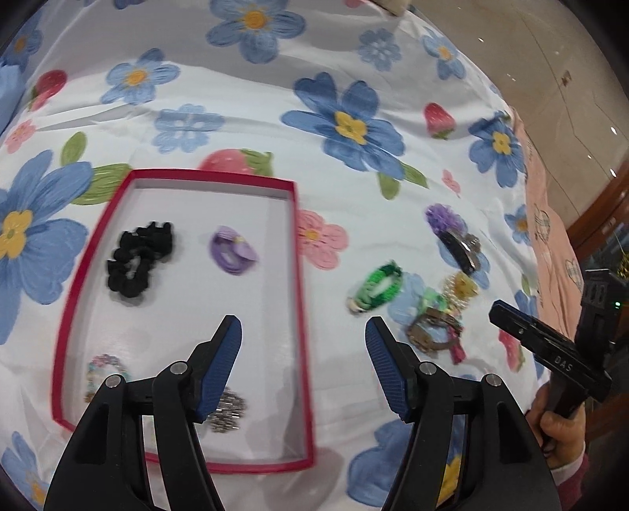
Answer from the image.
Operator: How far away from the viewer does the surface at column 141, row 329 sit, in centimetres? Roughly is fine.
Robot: 17 centimetres or so.
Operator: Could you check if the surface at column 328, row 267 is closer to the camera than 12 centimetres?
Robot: no
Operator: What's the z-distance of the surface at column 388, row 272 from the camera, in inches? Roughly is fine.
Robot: That's 11 inches.
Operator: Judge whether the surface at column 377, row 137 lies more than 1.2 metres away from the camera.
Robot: no
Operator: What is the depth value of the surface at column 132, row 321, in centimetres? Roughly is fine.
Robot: Roughly 17 centimetres from the viewpoint.
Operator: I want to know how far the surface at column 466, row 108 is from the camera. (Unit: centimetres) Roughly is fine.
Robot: Its depth is about 48 centimetres.
